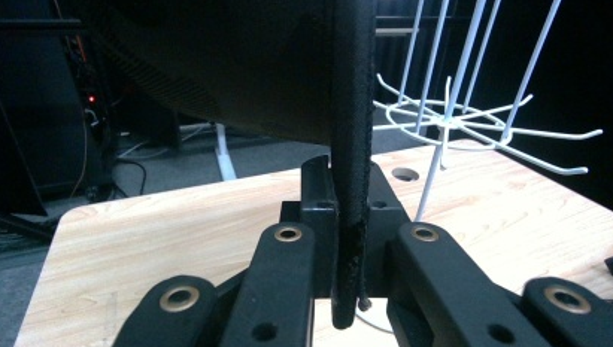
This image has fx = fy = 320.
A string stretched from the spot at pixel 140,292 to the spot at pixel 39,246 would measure 1251mm.
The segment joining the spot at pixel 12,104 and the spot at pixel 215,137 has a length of 1027mm.
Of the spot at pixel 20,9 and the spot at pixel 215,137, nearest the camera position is the spot at pixel 20,9.
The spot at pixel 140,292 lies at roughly 355mm from the camera.
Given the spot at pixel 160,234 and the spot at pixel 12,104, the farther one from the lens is the spot at pixel 12,104.
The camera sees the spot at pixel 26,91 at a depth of 1185mm.
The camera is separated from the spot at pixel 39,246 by 1253mm.
